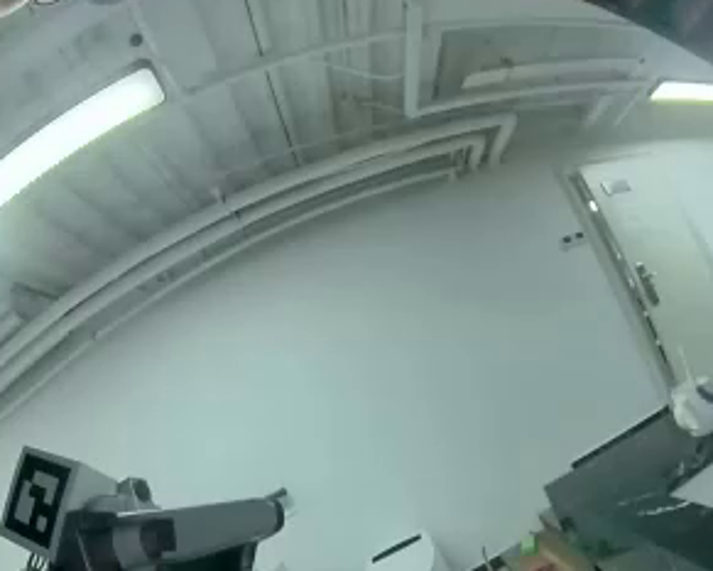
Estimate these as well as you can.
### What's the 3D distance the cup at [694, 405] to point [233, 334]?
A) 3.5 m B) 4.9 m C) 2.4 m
C

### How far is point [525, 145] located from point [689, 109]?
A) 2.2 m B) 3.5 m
A

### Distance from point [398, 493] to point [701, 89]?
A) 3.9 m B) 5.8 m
A

